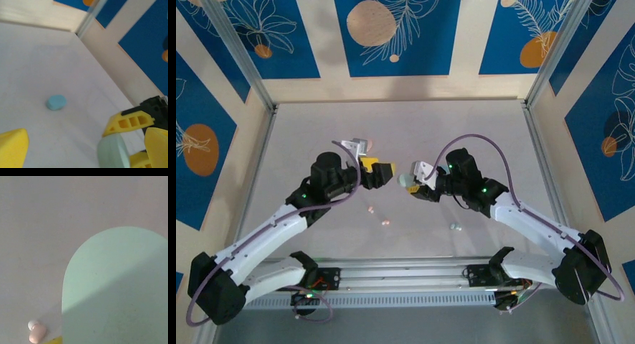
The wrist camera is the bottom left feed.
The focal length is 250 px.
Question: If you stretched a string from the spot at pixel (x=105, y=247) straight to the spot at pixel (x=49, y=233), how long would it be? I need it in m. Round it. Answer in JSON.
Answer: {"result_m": 0.31}

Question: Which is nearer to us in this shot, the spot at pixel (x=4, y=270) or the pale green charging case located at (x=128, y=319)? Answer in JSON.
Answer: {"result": "pale green charging case located at (x=128, y=319)"}

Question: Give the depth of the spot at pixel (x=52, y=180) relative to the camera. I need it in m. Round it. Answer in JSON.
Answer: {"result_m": 0.45}

